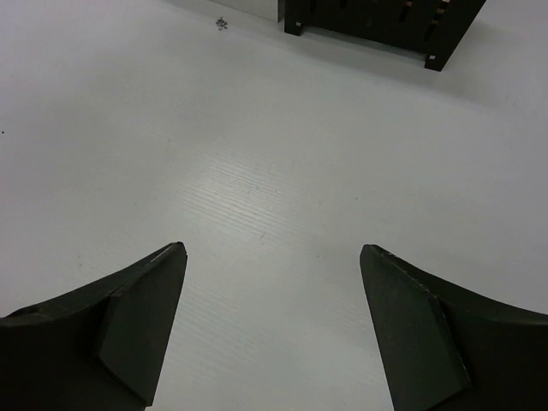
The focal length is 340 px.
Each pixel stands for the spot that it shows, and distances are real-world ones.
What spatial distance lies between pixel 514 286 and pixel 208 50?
39.7 centimetres

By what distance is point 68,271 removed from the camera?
305 millimetres

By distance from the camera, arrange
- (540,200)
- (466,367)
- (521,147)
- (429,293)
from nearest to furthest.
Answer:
(466,367) → (429,293) → (540,200) → (521,147)

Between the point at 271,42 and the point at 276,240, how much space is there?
0.24 meters

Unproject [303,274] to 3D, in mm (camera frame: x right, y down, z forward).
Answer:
(29, 63, 301)

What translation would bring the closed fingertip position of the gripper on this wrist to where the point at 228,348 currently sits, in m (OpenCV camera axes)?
(-0.036, 0.099, 0.132)

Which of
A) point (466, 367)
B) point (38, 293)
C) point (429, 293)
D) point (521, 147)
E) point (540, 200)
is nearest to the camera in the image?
point (466, 367)

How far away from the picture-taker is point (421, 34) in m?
0.34

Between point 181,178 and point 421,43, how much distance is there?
0.943 feet

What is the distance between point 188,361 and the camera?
0.28 metres

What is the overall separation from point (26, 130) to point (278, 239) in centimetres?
29.6

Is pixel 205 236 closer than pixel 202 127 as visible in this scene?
Yes

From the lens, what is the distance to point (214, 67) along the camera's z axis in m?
0.39

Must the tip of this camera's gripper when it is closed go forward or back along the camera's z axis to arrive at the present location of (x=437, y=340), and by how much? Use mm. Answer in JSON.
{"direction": "back", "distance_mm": 71}

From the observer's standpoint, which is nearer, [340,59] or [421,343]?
[421,343]

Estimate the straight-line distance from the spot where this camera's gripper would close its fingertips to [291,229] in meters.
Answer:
0.17

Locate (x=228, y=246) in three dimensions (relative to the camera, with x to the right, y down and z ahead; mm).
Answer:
(-39, 39, 312)

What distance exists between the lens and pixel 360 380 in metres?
0.27

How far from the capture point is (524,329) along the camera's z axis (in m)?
0.05

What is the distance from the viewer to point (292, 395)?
268mm

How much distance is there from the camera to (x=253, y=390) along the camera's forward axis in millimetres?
269

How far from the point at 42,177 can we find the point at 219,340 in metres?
0.24

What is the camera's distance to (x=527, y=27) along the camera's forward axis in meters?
0.40

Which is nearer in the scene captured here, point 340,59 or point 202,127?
point 202,127

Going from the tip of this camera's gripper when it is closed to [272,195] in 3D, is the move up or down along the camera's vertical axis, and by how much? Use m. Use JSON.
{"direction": "up", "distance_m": 0.029}

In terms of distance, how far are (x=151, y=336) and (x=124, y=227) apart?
0.23 m

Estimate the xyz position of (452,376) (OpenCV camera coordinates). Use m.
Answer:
(0.039, 0.037, 0.072)
